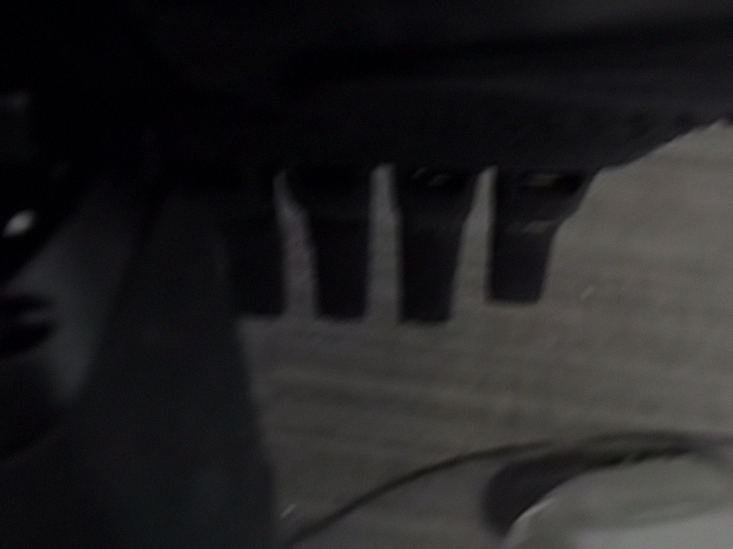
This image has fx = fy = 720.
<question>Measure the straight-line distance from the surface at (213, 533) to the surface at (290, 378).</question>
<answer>23.5in</answer>
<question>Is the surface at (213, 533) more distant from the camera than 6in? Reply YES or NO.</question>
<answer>NO</answer>
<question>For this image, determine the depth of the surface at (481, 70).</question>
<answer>2.5in</answer>
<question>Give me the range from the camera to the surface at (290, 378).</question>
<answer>25.6in</answer>
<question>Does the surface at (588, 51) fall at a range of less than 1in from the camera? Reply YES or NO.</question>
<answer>NO</answer>
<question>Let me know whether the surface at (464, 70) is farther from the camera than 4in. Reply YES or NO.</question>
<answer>NO</answer>
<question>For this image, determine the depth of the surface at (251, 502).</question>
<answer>2.7in</answer>
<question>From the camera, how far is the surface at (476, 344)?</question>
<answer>25.1in</answer>
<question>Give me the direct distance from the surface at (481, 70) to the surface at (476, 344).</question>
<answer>23.1in</answer>
